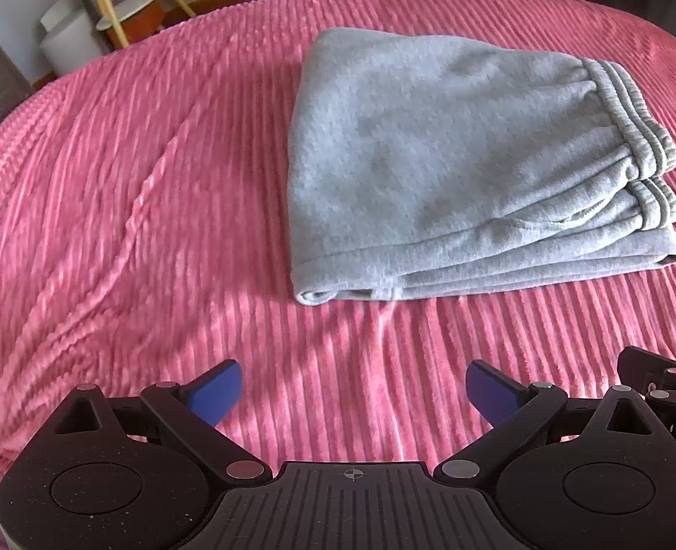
Along the camera's viewing axis, the surface at (279, 117) is 0.35 metres out.
Relative to the camera, the surface at (112, 352) sits at a depth of 0.29 metres.
The camera depth at the surface at (338, 325) is 0.27 metres.
The surface at (96, 187) appears at a camera distance of 0.37 metres.
The distance between the lens and the surface at (491, 50) is 0.26 metres.
As the crow flies, the surface at (216, 233) to the surface at (96, 187) is 0.21 metres.
